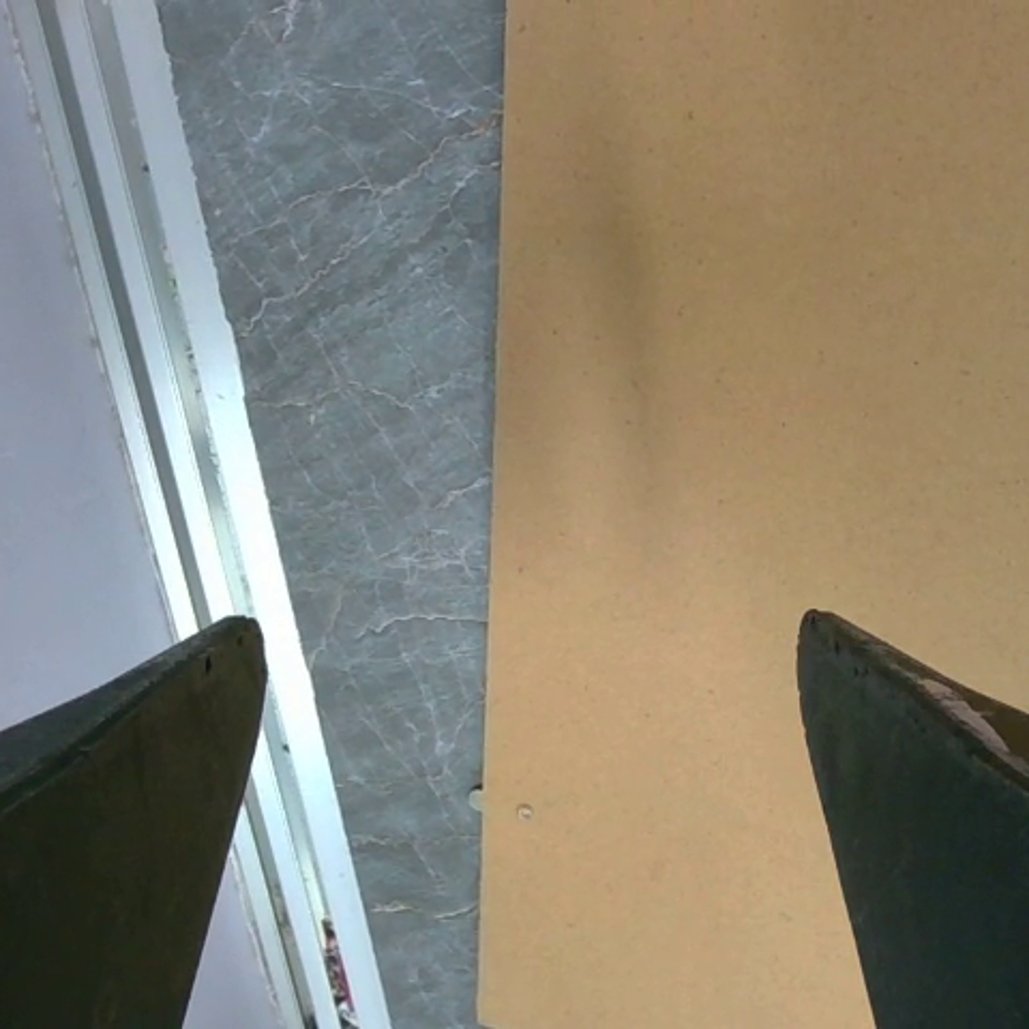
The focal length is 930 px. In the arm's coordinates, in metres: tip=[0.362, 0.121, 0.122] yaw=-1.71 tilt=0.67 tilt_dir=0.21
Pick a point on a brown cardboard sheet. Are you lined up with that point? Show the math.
Brown cardboard sheet: at (967, 266)
Going straight down, the gripper lands at: (635, 483)
Gap right in the image ~ 0.078 m
Gap up in the image ~ 0.056 m
Image right, in the arm's axes = (cos(yaw), sin(yaw)) = (cos(-1.71), sin(-1.71)) = (-0.139, -0.990)
Image up, in the arm's axes = (-sin(yaw), cos(yaw)) = (0.990, -0.139)
Move = gap right * image right + gap up * image up = 0.078 * (-0.139, -0.990) + 0.056 * (0.990, -0.139) = (0.045, -0.085) m
Target = tip + move = (0.362, 0.121) + (0.045, -0.085) = (0.407, 0.036) m
Length of the move = sqrt(0.045**2 + (-0.085)**2) = 0.096 m
Lined up (within 0.02 m)? 0.096 >= 0.02, so no
